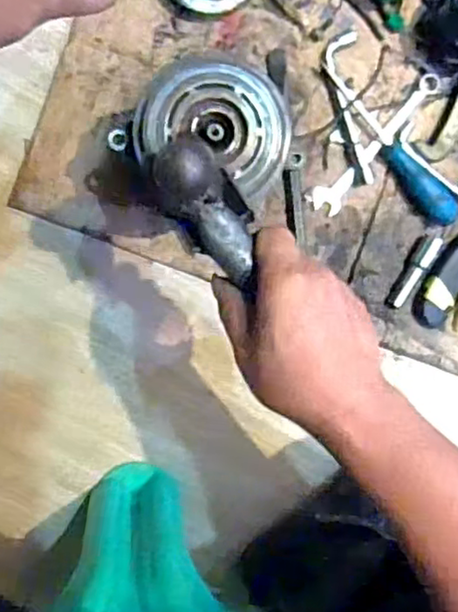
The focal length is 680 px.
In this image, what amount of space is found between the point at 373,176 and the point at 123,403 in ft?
1.102

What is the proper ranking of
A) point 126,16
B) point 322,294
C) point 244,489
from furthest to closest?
point 244,489 → point 126,16 → point 322,294

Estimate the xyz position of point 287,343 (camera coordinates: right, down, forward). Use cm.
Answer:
(3.2, 2.0, 37.1)

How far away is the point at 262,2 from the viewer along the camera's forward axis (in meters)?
0.649

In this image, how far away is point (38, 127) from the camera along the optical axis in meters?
0.635

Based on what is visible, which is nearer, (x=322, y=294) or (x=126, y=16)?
(x=322, y=294)

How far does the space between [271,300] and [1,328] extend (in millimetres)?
367

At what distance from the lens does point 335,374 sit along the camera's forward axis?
366 mm

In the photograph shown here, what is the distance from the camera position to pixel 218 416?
2.284 ft

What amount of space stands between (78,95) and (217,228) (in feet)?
1.005

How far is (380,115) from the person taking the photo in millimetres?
673

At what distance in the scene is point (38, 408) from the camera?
663mm

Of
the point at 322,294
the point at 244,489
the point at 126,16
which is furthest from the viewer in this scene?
the point at 244,489

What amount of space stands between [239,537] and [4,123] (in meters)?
0.475

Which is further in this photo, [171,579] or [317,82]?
[317,82]

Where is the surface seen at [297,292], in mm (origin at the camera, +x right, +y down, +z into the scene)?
(38, -8, 374)

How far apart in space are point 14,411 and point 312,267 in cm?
39.3

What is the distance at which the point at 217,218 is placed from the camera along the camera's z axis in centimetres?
40.5

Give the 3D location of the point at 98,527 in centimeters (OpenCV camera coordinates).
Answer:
(-11.6, 19.5, 59.6)

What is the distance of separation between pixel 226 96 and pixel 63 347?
303 mm

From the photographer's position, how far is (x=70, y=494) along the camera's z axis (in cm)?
66.9

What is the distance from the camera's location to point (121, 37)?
0.634 m

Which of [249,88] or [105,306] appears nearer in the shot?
[249,88]
